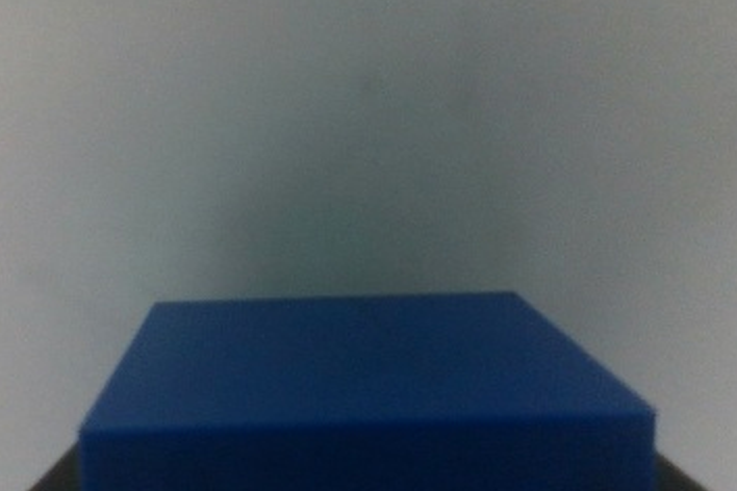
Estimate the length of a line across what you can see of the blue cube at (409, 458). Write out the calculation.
Physical size ≈ 5.7 cm
Edge pixels: (80, 458), (654, 458)
Size in the image = 654 − 80 = 574 px
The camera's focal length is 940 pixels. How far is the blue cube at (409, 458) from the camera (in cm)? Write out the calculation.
Depth = focal length × physical size / size in the image = 940 × 5.7 / 574 = 9.3 cm
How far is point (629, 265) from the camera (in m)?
0.152
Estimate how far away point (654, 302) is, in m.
0.154
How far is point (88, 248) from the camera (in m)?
0.150
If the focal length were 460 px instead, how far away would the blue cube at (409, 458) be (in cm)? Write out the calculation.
Depth = focal length × physical size / size in the image = 460 × 5.7 / 574 = 4.6 cm
